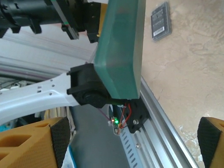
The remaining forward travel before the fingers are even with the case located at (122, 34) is 53 mm.
